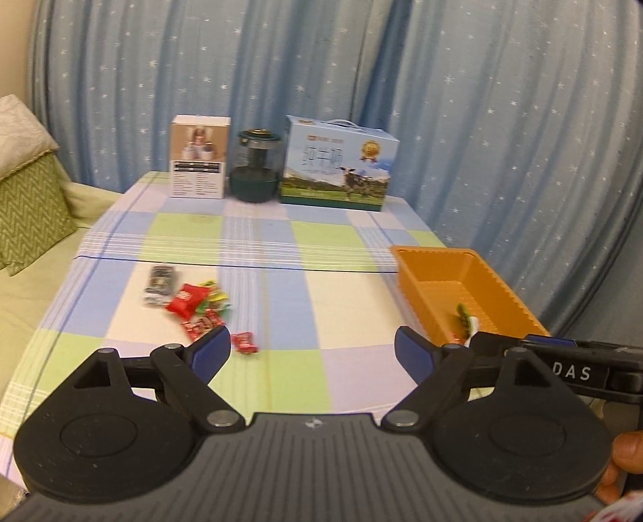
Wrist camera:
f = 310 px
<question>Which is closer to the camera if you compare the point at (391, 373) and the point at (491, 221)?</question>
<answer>point at (391, 373)</answer>
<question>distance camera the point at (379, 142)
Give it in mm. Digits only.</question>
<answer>717</answer>
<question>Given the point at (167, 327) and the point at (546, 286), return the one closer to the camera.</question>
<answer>point at (167, 327)</answer>
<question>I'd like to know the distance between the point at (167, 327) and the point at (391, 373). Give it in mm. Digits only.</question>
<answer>311</answer>
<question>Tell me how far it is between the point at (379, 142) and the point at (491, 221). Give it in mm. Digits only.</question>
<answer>625</answer>
